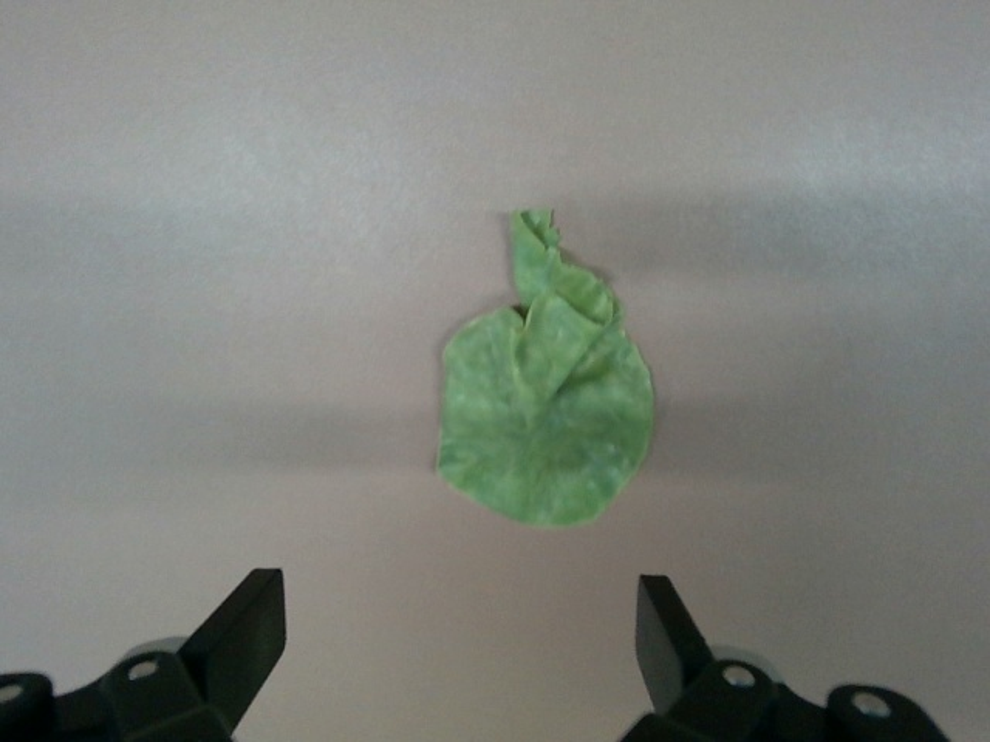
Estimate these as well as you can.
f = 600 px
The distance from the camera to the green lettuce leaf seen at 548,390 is twenty-seven centimetres.
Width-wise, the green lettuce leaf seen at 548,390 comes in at ten centimetres.
